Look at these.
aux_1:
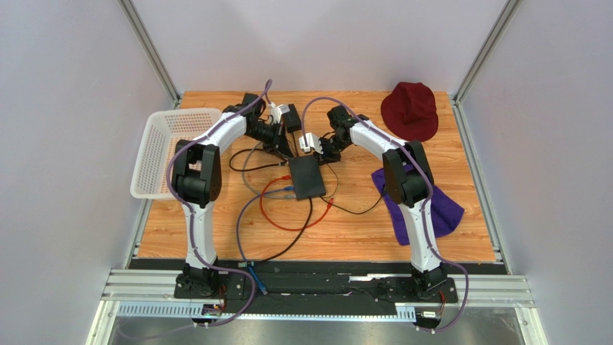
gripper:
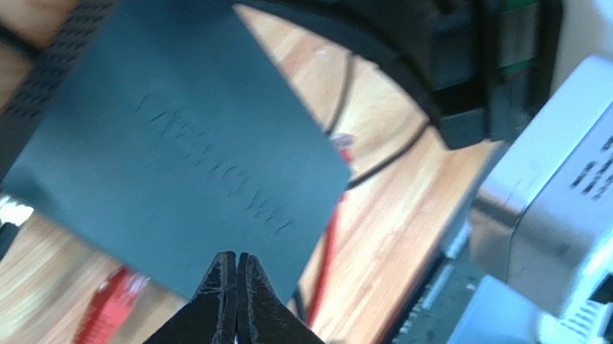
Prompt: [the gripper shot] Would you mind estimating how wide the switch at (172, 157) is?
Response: The switch at (172, 157) is approximately 9.7 centimetres in width.

